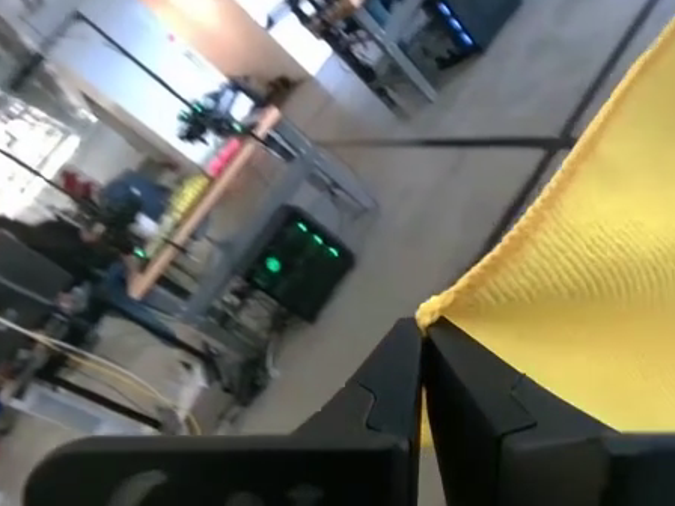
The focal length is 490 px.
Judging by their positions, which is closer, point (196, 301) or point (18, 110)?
point (196, 301)

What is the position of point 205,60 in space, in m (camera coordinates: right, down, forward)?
(-0.878, -1.291, 3.337)

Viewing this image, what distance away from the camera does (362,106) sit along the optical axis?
4328mm

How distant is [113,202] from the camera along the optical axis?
316.2 centimetres

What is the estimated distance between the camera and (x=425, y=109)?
3.344m

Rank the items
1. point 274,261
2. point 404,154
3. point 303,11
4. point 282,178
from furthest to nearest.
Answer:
point 303,11, point 404,154, point 282,178, point 274,261

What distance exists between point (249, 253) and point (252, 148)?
56.7 centimetres

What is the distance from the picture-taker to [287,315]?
3027mm

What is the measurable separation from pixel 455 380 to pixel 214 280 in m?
2.823

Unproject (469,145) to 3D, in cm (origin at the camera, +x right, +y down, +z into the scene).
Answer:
(73.7, -60.1, 267.2)

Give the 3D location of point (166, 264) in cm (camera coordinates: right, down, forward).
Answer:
(-88.7, 5.8, 261.7)

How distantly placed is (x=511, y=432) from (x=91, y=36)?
3601 mm

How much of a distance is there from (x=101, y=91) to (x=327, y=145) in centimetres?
191.2

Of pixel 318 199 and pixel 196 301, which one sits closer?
pixel 196 301

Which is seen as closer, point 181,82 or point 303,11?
point 181,82

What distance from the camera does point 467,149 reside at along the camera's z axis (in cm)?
265.1

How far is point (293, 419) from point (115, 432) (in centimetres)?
146.9

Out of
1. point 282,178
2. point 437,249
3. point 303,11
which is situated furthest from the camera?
point 303,11

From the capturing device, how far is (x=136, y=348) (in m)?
3.213

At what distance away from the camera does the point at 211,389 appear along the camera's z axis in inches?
122.89

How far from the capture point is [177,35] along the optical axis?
338.4cm

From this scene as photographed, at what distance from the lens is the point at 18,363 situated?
2651mm

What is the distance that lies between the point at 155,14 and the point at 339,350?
2.533 metres
